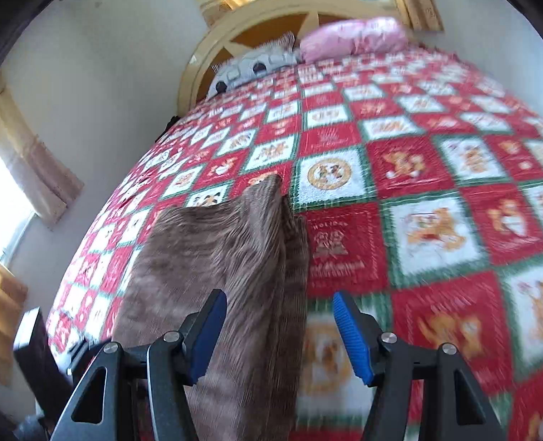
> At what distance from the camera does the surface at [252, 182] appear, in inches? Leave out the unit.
11.9
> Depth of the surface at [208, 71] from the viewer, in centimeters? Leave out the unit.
130.5
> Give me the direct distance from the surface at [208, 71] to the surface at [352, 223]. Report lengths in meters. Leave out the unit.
1.659
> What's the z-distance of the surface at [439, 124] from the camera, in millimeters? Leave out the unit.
236
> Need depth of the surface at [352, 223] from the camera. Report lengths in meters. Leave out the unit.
0.191
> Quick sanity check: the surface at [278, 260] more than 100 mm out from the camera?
yes
